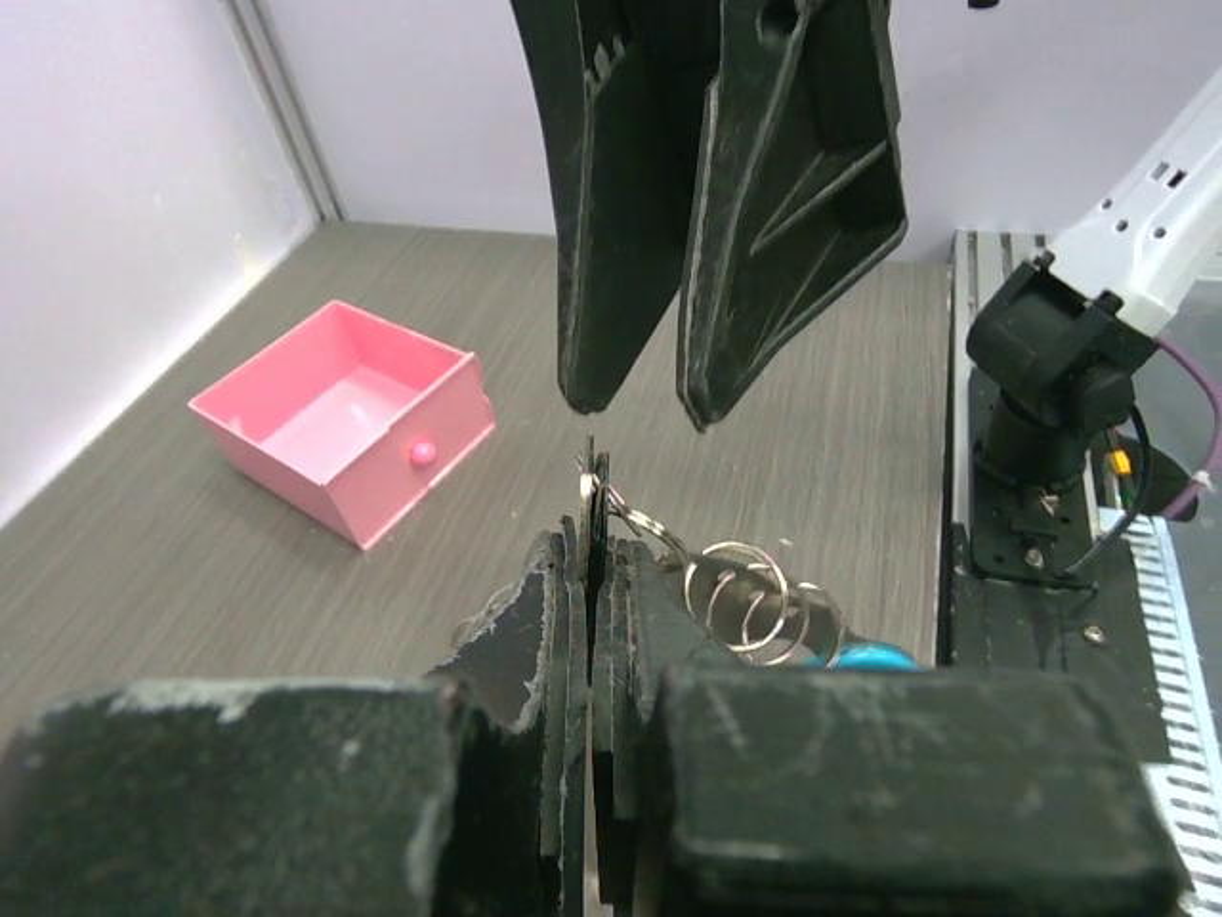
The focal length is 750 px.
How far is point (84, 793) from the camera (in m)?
0.03
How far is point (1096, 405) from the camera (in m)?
0.41
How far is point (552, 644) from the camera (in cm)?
9.1
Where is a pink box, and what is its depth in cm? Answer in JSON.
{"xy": [350, 415], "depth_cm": 63.4}
